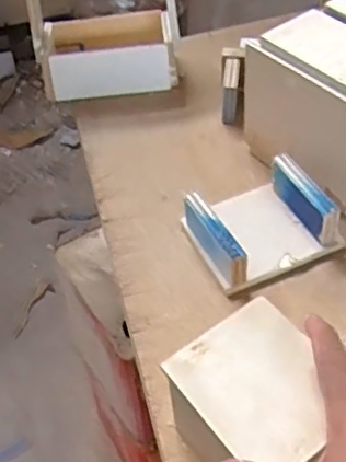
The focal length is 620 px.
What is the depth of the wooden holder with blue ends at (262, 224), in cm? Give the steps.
Endpoints: (197, 250), (327, 195)
Actual size ~ 12.9 cm
Size in pixels = sqrt((327 - 197)**2 + (250 - 195)**2) = 141 px
Depth = focal length * actual size / size in pixels = 620 * 12.9 / 141 = 56.7 cm
